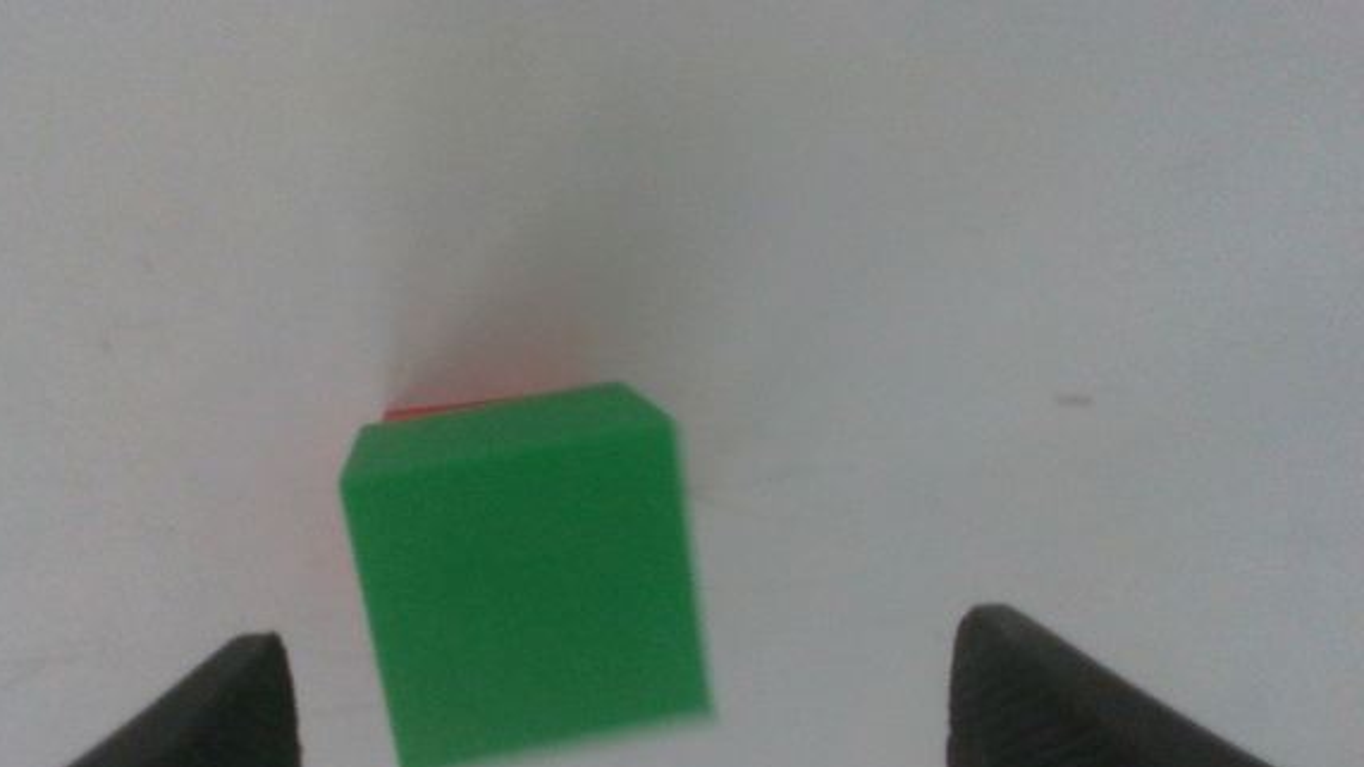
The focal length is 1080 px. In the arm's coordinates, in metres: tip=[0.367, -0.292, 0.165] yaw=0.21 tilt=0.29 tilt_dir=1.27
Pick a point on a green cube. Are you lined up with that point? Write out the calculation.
Green cube: at (524, 574)
Where the gripper would land: (599, 602)
Gap right in the image ≈ -0.011 m
Gap up in the image ≈ 0.005 m
Image right, in the arm's axes = (cos(yaw), sin(yaw)) = (cos(0.21), sin(0.21)) = (0.978, 0.208)
Image up, in the arm's axes = (-sin(yaw), cos(yaw)) = (-0.208, 0.978)
Move = gap right * image right + gap up * image up = -0.011 * (0.978, 0.208) + 0.005 * (-0.208, 0.978) = (-0.012, 0.003) m
New position = tip + move = (0.367, -0.292) + (-0.012, 0.003) = (0.355, -0.289) m
Length of the move = sqrt((-0.012)^2 + 0.003^2) = 0.012 m
Lined up (within 0.02 m)? 0.012 < 0.02, so yes
